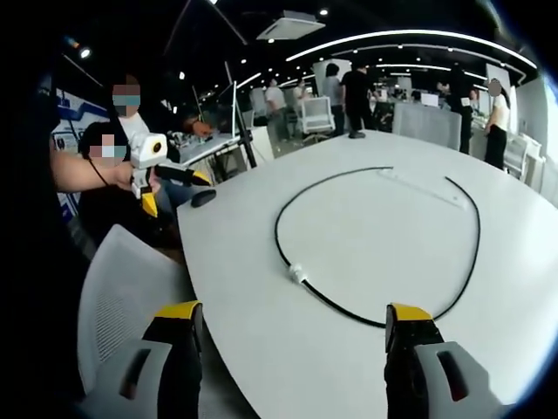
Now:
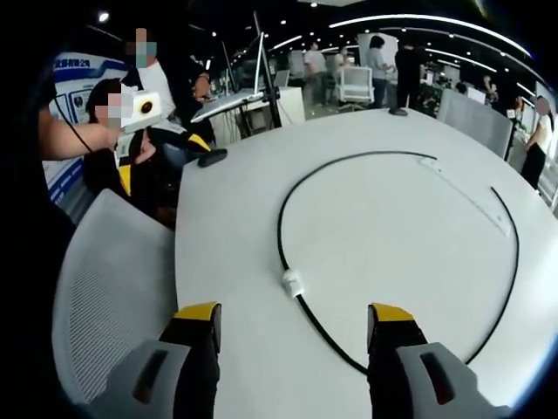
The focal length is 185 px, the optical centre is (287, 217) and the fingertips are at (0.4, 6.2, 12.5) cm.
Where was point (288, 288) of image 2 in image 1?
[294, 278]
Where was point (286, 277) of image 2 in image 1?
[291, 270]
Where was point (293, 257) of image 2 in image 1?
[292, 257]
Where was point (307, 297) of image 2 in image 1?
[310, 280]
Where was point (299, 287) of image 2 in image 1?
[302, 274]
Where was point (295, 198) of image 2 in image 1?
[284, 218]
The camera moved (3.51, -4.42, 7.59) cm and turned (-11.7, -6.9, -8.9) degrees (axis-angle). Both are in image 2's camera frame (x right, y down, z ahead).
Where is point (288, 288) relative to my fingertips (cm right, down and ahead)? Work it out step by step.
Match in image 1: (294, 278)
Lens distortion: small
Without the rotation = (294, 278) rotated by (11.7, 6.9, 8.9) degrees = (309, 241)
Disparity in y = 241 - 288 = -47 px
Pixels from centre = 241 - 217 = 24 px
Depth = (focal length * move down - pixels from centre * move ahead) / disparity = (185 * (-4.42) - 24 * 7.59) / (-47) = (-817.7 - 182.16) / (-47) = -999.86 / (-47) = 21.3 cm
Right of the camera ~ 0.1 cm
Down from the camera ~ 8.7 cm
Offset = (right, down, depth) - fingertips = (0.1, 8.7, 21.3) - (0.4, 6.2, 12.5) = (-0.3, 2.5, 8.8) cm
Between the fingers? no
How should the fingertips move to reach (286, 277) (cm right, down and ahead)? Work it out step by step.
Match in image 1: (291, 270)
Lens distortion: small
Without the rotation = (291, 270) rotated by (11.7, 6.9, 8.9) degrees = (308, 233)
Disparity in y = 233 - 277 = -44 px
Pixels from centre = 233 - 217 = 16 px
Depth = (focal length * move down - pixels from centre * move ahead) / disparity = (185 * (-4.42) - 16 * 7.59) / (-44) = (-817.7 - 121.44) / (-44) = -939.14 / (-44) = 21.3 cm
Right of the camera ~ -0.1 cm
Down from the camera ~ 7.2 cm
Offset = (right, down, depth) - fingertips = (-0.1, 7.2, 21.3) - (0.4, 6.2, 12.5) = (-0.5, 1.0, 8.8) cm
Between the fingers? no
